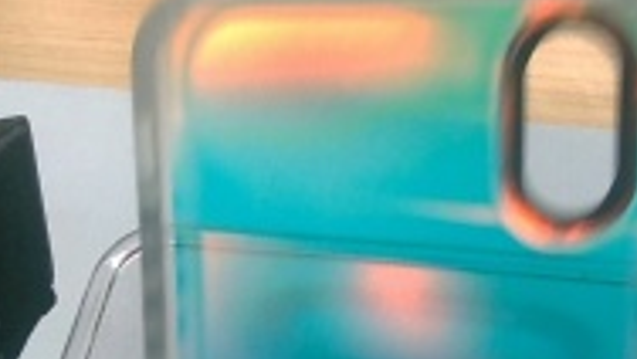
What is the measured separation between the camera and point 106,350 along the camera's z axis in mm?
188

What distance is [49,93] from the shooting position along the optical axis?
0.243m

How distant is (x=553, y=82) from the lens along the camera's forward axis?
243mm

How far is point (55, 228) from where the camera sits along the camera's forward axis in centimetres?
21.2

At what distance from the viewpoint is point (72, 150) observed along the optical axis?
22.8 centimetres

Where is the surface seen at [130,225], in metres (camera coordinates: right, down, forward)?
(-0.053, 0.013, 0.210)

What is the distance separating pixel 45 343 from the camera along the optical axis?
191mm

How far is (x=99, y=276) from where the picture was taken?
0.201m

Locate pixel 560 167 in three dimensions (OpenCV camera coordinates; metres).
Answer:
(0.068, -0.003, 0.204)

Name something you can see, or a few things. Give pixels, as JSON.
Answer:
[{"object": "iridescent phone case", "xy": [408, 299]}]

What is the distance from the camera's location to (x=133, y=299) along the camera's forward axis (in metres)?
0.197
